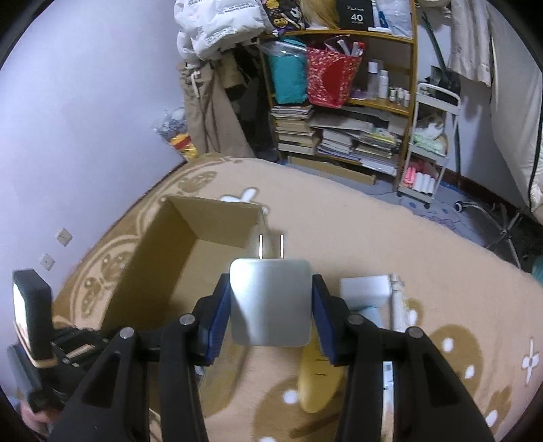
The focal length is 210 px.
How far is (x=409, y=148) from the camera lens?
0.699 m

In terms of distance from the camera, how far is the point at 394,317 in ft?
0.696

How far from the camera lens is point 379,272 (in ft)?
0.887

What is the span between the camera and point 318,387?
19.0cm

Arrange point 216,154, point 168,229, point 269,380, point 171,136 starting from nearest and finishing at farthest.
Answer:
point 269,380 < point 168,229 < point 216,154 < point 171,136

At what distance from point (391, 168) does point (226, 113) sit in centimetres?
87.2

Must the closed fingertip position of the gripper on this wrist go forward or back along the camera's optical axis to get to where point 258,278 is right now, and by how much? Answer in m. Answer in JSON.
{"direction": "back", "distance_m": 0.022}

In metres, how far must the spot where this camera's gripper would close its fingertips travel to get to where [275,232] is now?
0.215

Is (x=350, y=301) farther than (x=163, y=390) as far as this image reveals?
Yes

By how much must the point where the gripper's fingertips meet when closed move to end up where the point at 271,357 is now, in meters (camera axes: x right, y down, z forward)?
(0.000, 0.127, 0.095)

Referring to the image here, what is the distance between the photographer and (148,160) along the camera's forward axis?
106.0cm

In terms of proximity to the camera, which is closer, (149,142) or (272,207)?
(272,207)

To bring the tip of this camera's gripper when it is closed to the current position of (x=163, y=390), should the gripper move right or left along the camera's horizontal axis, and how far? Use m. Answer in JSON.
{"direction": "left", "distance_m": 0.031}

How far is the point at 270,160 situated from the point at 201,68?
659mm

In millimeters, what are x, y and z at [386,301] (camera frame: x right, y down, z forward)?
(143, 92, 219)

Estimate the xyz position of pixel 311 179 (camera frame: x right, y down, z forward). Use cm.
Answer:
(8.5, -9.8, 42.4)

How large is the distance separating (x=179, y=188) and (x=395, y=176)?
0.927 meters

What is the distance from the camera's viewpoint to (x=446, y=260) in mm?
253

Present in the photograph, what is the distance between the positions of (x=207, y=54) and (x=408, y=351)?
0.897m

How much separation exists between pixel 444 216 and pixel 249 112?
1186mm

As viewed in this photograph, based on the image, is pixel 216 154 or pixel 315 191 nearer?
pixel 315 191

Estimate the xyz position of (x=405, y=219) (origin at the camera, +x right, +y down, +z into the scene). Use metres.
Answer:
(0.243, -0.012, 0.321)

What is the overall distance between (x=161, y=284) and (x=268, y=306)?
0.227 m

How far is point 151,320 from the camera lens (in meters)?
0.241

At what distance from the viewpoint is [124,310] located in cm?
19.6

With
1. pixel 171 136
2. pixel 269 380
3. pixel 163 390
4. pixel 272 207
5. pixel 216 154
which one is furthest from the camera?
pixel 171 136

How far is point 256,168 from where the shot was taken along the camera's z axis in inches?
18.91
